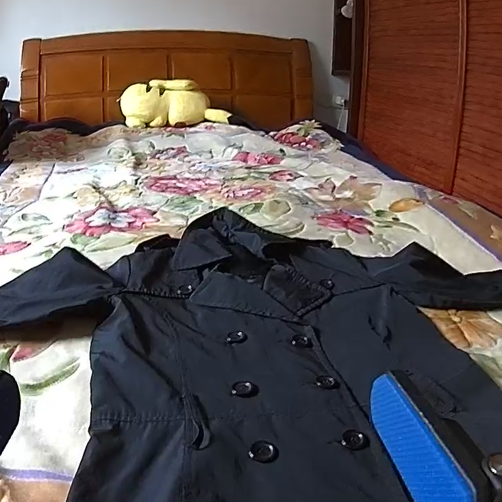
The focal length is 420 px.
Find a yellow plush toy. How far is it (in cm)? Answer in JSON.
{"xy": [176, 101], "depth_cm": 163.1}
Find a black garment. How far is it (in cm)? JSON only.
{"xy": [237, 457], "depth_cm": 32.6}
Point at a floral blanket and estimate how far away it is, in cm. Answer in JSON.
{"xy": [103, 191], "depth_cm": 106.8}
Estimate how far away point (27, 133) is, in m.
1.561
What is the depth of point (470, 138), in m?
1.028
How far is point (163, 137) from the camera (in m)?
1.570
